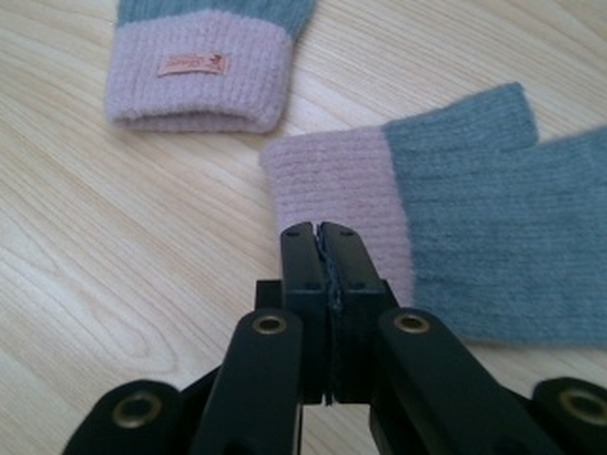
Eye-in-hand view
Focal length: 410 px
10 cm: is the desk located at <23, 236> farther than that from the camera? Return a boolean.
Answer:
True
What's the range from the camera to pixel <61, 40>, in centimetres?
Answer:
About 20.5 cm.
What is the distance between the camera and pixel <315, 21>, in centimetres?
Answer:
About 20.5 cm.
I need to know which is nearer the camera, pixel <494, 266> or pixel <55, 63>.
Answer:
Pixel <494, 266>.
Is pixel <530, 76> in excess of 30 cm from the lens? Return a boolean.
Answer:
False
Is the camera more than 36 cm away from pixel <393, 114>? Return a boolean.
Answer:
False
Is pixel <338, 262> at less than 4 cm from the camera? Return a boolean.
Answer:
False
